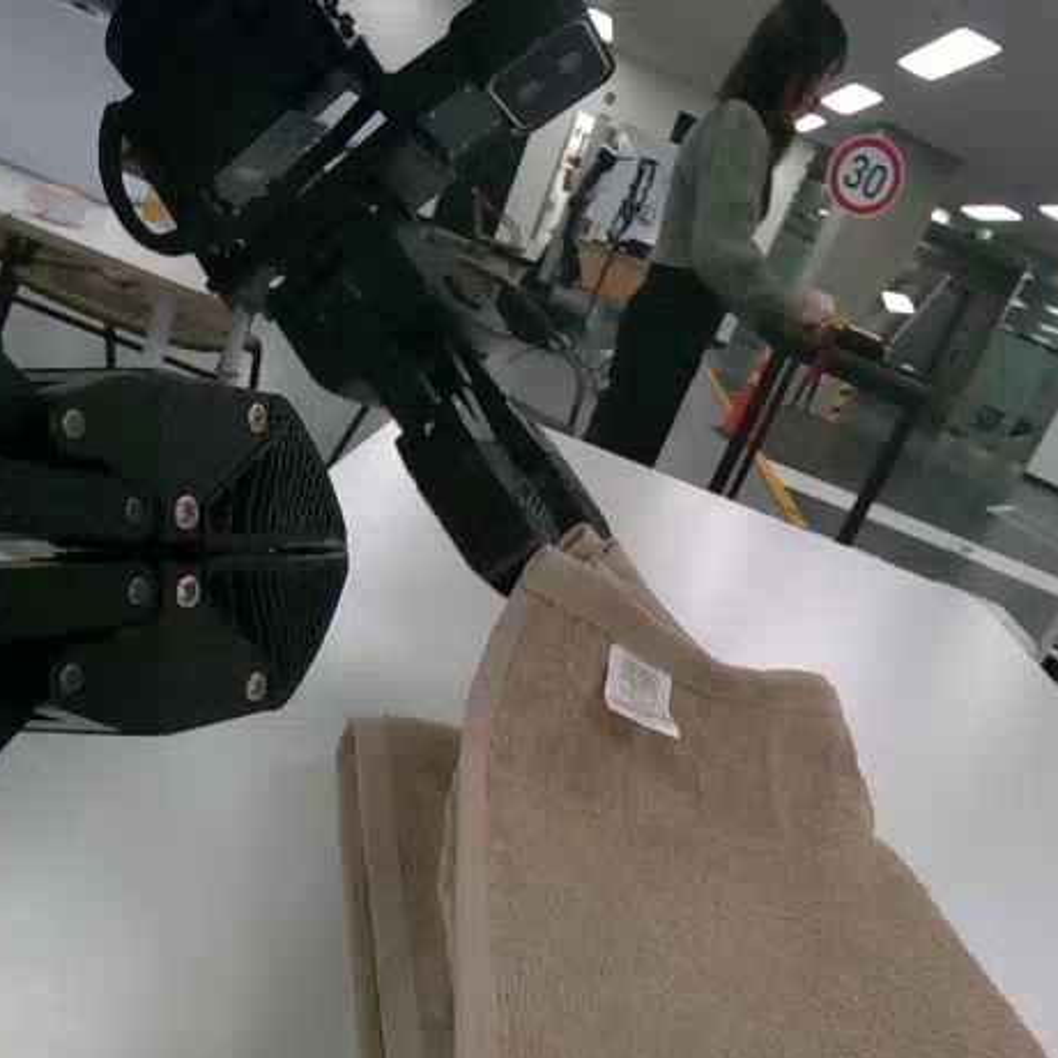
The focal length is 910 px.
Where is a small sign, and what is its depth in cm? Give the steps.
Location: (863, 173)
Edge pixels: (838, 204), (895, 147)
Span in the image = sqrt((895 - 838)^2 + (204 - 147)^2) = 81 px
Real span: about 43.0 cm
Depth = focal length * real span / span in the image = 910 * 43.0 / 81 = 483.1 cm
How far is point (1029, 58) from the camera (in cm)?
496.9
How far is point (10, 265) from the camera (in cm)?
186.6
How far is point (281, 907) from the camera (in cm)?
25.8
